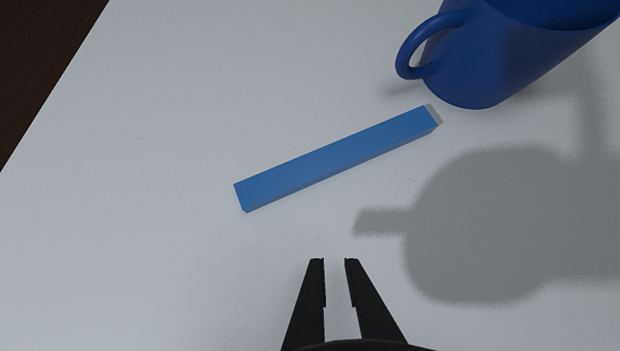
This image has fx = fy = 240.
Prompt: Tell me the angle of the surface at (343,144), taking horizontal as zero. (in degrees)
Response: 0 degrees

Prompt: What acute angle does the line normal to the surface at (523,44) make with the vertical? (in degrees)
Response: 90 degrees

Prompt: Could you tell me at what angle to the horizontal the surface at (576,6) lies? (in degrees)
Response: 88 degrees

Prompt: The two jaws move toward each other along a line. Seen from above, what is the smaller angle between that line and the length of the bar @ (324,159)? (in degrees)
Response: 24 degrees

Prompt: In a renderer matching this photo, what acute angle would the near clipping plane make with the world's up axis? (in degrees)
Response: 71 degrees

